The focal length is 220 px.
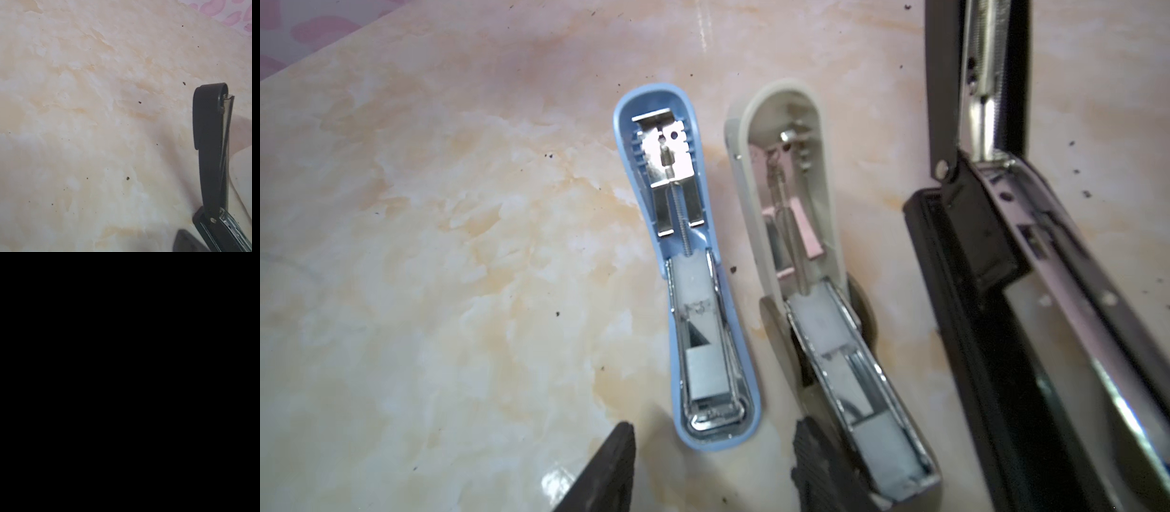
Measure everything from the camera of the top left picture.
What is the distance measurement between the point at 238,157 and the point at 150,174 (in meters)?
0.149

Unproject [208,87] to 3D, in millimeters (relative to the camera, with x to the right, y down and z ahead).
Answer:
(77, -36, 246)

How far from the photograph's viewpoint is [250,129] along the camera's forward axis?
48.3cm

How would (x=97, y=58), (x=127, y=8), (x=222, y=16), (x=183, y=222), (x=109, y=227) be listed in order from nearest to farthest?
(x=109, y=227) → (x=183, y=222) → (x=97, y=58) → (x=127, y=8) → (x=222, y=16)

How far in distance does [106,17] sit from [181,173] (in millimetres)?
265

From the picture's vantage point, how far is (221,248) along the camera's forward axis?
0.297m

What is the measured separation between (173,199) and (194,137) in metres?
0.082

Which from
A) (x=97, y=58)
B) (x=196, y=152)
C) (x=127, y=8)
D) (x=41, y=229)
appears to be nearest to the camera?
(x=41, y=229)

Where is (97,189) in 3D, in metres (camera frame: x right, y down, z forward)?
(-0.032, 0.064, 0.240)

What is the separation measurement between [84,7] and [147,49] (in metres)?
0.131

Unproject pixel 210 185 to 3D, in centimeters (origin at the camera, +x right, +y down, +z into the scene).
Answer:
(8.5, 5.9, 27.6)

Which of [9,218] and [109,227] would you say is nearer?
[9,218]

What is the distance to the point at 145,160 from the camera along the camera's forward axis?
0.297 m

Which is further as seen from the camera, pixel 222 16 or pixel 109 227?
pixel 222 16

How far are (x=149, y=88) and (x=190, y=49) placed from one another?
18.8 cm

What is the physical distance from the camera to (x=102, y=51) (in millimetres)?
340

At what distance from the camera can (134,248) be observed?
24.0 centimetres

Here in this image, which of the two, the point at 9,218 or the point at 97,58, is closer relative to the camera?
the point at 9,218

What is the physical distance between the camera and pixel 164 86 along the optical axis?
39.1 centimetres

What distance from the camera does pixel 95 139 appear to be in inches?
10.40

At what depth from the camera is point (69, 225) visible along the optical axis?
20.6cm

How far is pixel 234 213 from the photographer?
1.159 feet

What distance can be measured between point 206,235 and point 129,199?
10.2 centimetres
